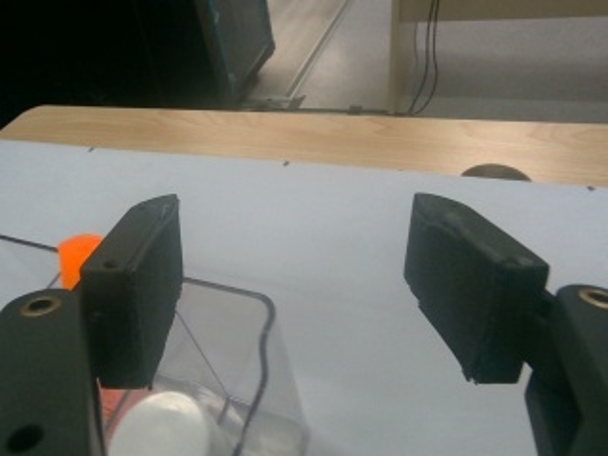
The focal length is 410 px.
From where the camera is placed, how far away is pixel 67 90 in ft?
3.649

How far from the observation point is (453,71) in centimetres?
163.2

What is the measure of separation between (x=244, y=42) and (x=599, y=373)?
1.693m

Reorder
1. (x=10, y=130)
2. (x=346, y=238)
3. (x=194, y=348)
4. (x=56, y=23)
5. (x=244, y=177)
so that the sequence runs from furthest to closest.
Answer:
(x=56, y=23) > (x=10, y=130) > (x=244, y=177) > (x=346, y=238) > (x=194, y=348)

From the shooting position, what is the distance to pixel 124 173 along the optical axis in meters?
0.342

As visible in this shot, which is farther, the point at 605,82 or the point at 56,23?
the point at 605,82

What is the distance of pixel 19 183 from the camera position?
351 millimetres

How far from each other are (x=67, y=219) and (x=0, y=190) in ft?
0.325

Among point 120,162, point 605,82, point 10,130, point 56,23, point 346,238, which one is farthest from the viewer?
point 605,82

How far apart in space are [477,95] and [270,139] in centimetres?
132.9

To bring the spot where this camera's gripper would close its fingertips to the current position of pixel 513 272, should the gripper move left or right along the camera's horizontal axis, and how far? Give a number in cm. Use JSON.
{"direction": "right", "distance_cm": 3.7}

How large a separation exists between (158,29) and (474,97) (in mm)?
1071

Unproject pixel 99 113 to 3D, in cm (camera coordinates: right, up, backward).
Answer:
(-24.0, 13.5, -46.4)

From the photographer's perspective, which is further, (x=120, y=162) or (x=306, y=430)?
(x=120, y=162)

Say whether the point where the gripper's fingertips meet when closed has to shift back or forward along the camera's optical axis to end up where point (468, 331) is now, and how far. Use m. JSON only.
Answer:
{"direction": "back", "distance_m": 0.030}

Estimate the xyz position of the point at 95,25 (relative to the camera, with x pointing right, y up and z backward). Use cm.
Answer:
(-58.4, 56.9, -110.4)

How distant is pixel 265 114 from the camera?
0.418m

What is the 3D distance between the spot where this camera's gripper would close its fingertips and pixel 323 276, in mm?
137

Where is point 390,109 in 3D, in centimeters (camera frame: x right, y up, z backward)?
(29.5, 41.1, -146.2)

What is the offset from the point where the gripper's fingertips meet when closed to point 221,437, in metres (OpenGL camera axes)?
(-0.019, -0.047, 0.009)

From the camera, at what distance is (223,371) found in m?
0.196

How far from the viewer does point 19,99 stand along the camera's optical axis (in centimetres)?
97.8

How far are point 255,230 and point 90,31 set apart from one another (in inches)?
45.04

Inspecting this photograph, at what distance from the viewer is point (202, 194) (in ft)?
1.017

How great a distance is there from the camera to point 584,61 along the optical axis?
1.571 meters

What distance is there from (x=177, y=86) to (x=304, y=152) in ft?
3.666

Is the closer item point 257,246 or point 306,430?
point 306,430
